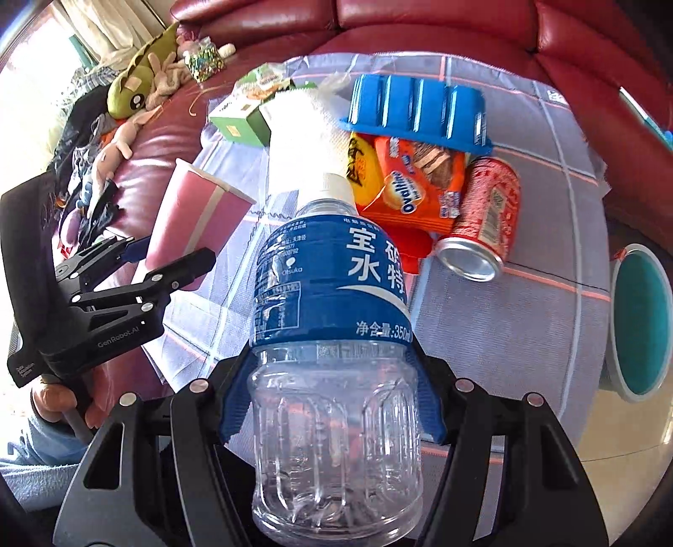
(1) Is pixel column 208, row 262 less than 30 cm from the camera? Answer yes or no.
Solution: yes
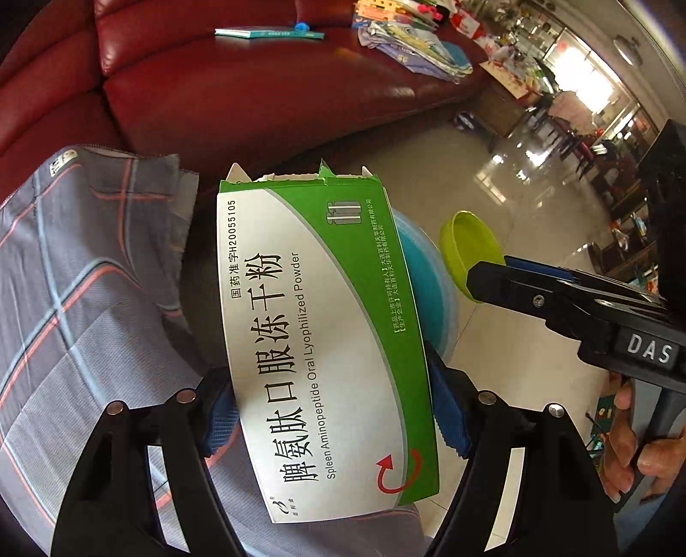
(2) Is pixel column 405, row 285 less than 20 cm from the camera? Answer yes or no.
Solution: yes
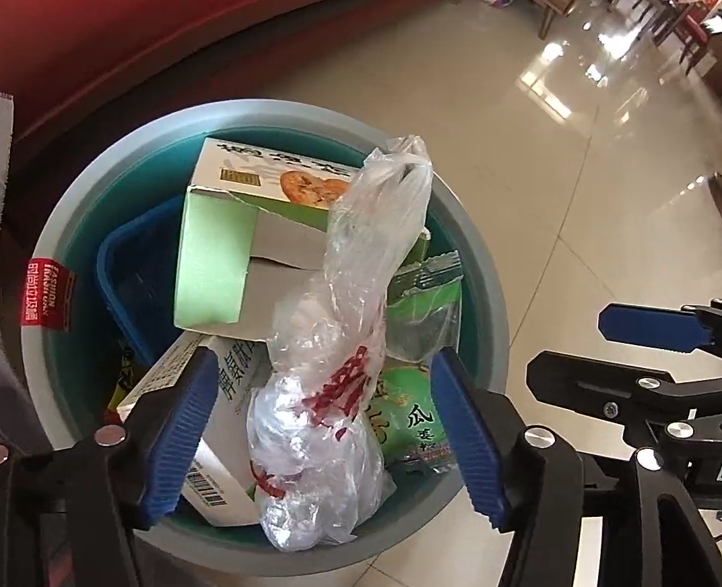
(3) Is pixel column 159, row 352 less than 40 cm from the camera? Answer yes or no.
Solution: yes
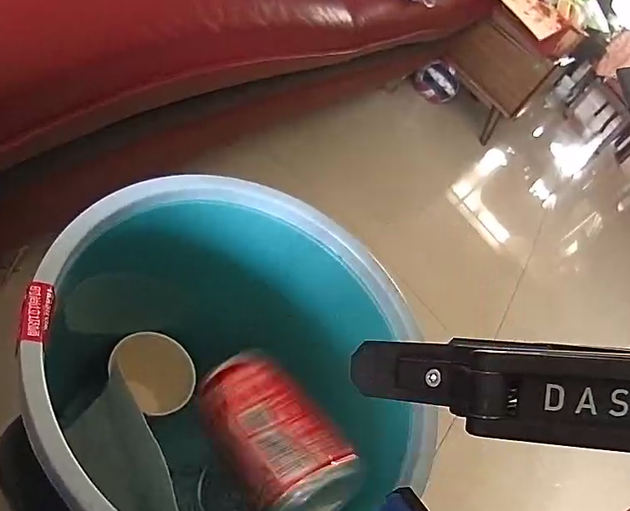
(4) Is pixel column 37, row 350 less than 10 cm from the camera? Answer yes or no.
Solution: no
